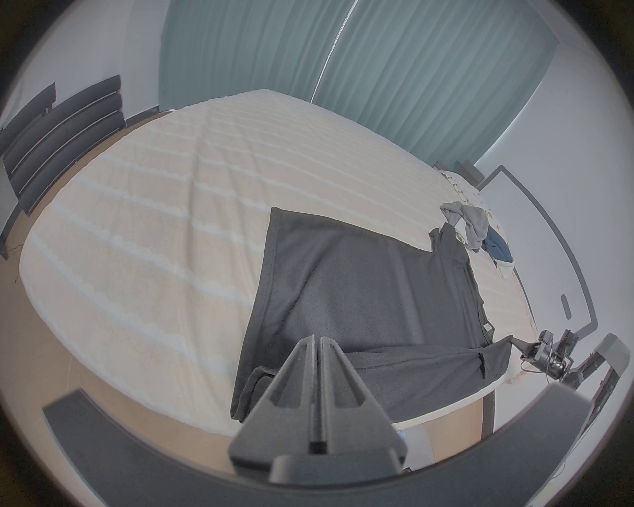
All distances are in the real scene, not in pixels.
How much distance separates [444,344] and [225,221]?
1.378 feet

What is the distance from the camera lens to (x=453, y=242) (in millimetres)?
418

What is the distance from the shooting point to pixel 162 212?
19.6cm

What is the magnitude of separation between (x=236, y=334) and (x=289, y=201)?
22.7 cm

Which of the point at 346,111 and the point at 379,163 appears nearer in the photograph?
the point at 379,163

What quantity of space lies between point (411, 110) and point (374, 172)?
122.8 centimetres

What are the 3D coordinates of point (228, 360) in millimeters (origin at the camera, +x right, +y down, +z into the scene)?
(-88, 108, 145)

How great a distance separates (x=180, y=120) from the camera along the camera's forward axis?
13.43 inches

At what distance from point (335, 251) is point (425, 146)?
69.09 inches

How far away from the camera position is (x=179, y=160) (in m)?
0.258

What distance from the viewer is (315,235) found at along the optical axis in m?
0.267

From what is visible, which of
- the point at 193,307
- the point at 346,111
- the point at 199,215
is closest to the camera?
the point at 193,307

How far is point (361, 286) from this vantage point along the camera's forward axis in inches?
9.86

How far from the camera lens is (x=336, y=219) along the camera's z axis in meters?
0.318

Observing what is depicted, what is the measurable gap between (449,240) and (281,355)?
20.33 inches

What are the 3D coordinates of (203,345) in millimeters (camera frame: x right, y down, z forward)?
(-114, 94, 143)

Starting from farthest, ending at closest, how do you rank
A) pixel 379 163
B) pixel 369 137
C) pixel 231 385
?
1. pixel 369 137
2. pixel 379 163
3. pixel 231 385

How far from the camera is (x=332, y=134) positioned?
0.610 metres

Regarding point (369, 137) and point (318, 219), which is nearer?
point (318, 219)

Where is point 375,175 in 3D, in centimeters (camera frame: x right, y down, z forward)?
(19.3, -25.4, 51.0)

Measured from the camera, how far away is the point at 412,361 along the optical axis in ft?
0.614

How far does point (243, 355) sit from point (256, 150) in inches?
16.23

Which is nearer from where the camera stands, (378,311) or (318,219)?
(378,311)
